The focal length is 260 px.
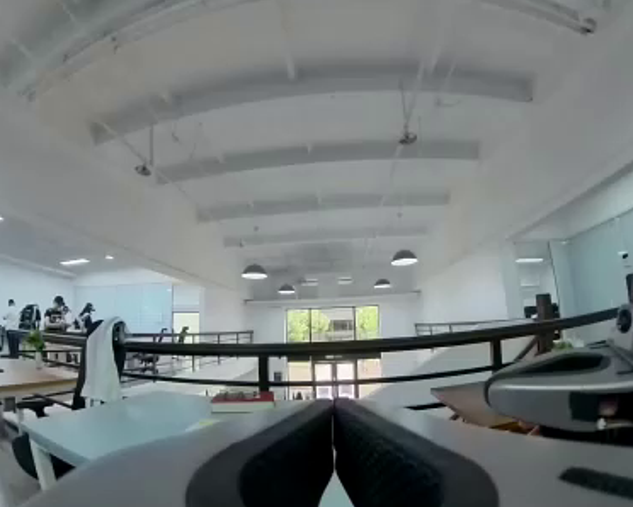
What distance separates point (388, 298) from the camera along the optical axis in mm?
6881

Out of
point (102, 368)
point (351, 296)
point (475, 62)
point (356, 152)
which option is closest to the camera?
point (102, 368)

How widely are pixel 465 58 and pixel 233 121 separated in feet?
10.07

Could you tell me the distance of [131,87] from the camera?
2479 millimetres

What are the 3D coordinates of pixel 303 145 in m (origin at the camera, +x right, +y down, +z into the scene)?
(-0.216, -1.749, 4.048)

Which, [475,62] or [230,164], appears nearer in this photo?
[475,62]

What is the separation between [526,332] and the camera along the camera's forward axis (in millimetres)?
1282

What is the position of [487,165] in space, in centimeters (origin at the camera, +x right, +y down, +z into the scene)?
(309.2, -167.9, 408.4)

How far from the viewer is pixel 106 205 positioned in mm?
3433

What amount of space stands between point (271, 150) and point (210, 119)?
1.11m

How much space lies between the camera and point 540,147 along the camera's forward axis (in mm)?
2781

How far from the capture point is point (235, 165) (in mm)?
4260

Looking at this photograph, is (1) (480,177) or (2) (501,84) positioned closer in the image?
(2) (501,84)

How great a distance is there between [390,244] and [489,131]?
3.98 metres

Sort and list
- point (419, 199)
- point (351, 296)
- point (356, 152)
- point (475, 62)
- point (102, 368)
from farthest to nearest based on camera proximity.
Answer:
1. point (351, 296)
2. point (419, 199)
3. point (356, 152)
4. point (475, 62)
5. point (102, 368)

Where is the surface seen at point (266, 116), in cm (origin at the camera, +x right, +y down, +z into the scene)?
(-71.1, -192.3, 341.6)

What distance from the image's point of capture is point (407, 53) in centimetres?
241.1

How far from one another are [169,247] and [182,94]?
3051mm

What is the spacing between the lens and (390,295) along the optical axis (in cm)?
687.0

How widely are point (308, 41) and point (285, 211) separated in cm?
356.3

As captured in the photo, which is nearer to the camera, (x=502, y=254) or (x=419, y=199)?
(x=502, y=254)

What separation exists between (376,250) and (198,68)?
5.78 m

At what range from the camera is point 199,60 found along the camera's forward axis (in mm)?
2376
